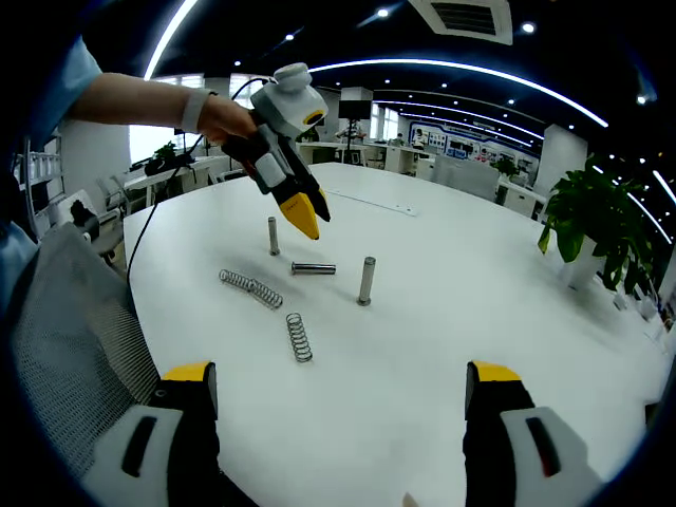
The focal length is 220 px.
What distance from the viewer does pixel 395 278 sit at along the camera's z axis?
30.7 centimetres

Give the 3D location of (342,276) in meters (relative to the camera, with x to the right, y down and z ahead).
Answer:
(0.000, 0.020, 0.302)

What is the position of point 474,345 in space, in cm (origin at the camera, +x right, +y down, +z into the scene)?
(14.7, 9.4, 20.4)

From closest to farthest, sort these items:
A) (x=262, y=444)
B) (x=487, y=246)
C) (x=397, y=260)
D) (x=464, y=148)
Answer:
(x=262, y=444) < (x=397, y=260) < (x=487, y=246) < (x=464, y=148)

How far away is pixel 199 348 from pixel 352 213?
1.391 feet

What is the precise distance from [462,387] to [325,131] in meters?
6.347

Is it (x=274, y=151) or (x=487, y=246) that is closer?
(x=274, y=151)

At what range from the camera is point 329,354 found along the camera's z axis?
0.640 feet

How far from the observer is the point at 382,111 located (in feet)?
18.782

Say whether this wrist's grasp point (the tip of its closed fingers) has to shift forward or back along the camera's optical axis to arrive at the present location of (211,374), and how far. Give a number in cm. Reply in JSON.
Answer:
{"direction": "back", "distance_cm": 4.1}

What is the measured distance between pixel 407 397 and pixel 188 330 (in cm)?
23.0

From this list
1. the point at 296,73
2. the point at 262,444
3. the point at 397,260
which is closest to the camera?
the point at 262,444

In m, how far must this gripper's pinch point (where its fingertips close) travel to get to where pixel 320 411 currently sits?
0.063

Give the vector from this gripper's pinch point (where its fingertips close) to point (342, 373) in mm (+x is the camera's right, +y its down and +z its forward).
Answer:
(-4, 36, 53)

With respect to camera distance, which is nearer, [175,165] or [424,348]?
[424,348]

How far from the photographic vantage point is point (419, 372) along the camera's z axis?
7.09 inches

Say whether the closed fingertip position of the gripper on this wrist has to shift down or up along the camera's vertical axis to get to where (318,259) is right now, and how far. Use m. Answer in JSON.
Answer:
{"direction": "up", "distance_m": 0.065}

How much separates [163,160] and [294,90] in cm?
223.9

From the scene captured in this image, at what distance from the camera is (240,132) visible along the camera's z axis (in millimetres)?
186

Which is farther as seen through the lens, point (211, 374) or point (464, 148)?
point (464, 148)

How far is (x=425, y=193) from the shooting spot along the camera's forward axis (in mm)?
772

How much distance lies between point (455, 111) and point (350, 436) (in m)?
7.568

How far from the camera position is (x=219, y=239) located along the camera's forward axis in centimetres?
37.1

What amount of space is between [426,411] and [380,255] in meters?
0.251

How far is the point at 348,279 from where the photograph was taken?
0.977 ft

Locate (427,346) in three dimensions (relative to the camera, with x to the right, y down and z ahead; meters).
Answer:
(0.087, 0.088, 0.206)

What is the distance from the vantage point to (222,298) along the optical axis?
24.4 cm
